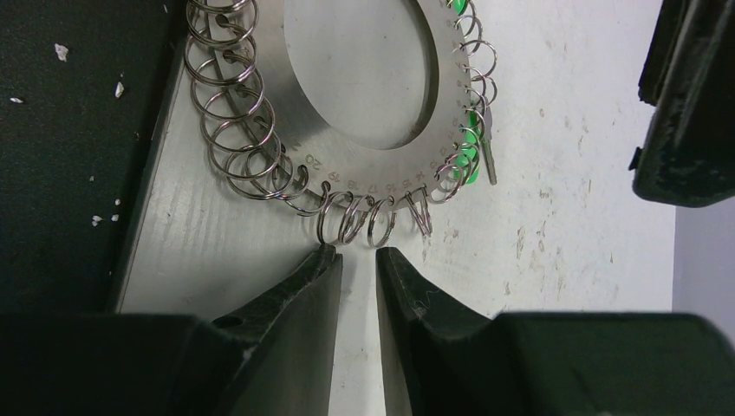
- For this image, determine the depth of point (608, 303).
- 37.3 cm
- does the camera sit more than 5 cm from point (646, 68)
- yes
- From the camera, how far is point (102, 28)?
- 10.4 cm
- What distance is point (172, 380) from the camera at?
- 3.2 cm
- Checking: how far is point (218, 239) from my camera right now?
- 12.5 cm
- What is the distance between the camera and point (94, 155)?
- 10.3 cm
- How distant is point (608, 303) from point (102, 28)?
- 44.2 cm
